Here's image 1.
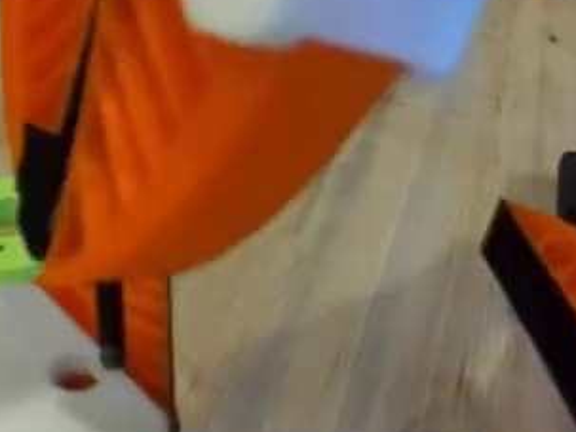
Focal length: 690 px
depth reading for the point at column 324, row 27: 3 inches
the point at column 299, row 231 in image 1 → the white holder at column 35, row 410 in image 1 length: 14 inches
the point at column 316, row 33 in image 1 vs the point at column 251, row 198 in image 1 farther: the point at column 251, row 198 in image 1
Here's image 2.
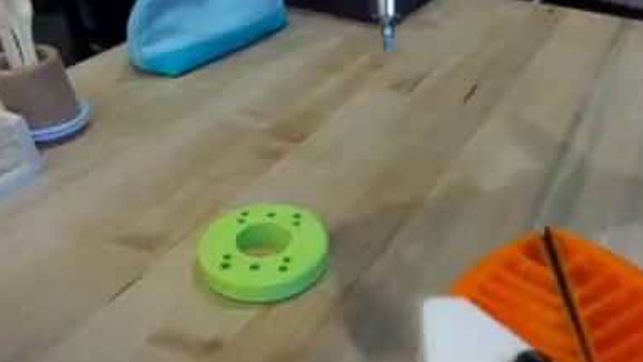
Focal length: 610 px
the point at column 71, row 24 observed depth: 104 inches
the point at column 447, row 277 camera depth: 16 inches
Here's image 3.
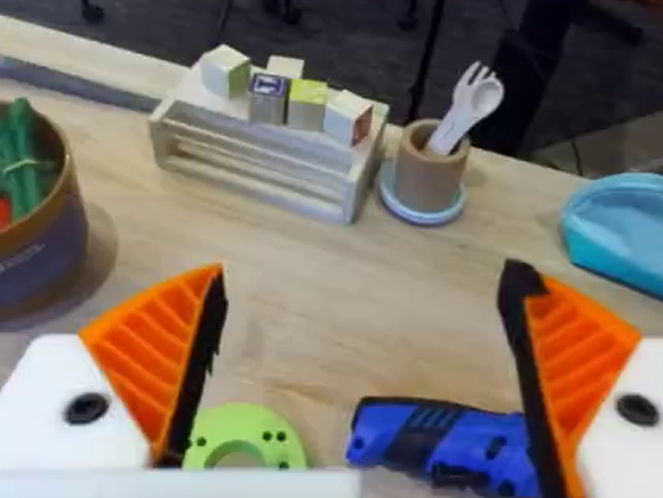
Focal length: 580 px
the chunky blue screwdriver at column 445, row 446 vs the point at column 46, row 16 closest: the chunky blue screwdriver at column 445, row 446
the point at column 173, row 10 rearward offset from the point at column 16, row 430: 83 inches
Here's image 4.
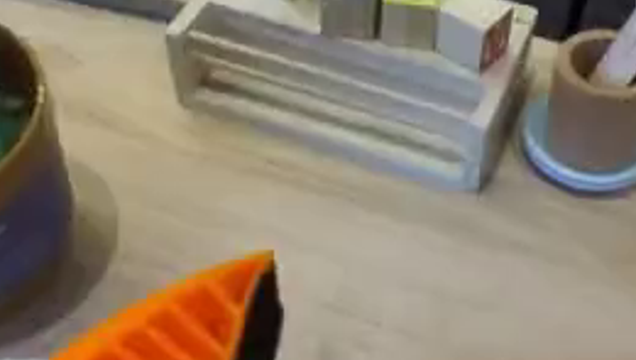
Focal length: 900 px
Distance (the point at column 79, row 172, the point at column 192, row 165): 2 inches
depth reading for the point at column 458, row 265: 18 inches
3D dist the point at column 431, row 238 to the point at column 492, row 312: 2 inches
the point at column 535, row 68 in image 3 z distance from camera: 54 inches
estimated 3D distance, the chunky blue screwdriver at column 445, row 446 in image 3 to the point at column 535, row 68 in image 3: 48 inches
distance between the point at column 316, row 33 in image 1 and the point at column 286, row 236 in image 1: 15 inches
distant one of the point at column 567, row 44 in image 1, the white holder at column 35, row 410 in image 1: the point at column 567, row 44 in image 1
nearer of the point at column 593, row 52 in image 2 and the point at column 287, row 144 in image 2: the point at column 287, row 144 in image 2
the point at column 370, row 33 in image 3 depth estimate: 89 inches
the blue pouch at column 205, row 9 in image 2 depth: 28 inches
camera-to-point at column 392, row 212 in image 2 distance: 19 inches
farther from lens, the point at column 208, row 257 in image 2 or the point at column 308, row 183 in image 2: the point at column 308, row 183 in image 2
